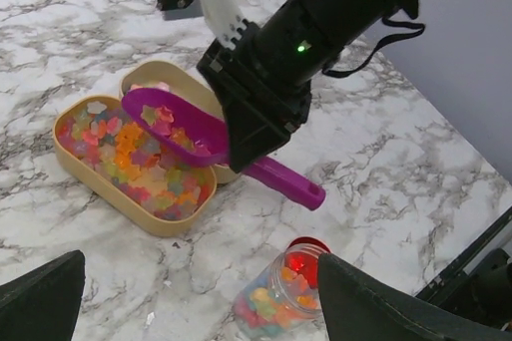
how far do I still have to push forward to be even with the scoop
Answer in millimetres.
That'd be 237 millimetres.
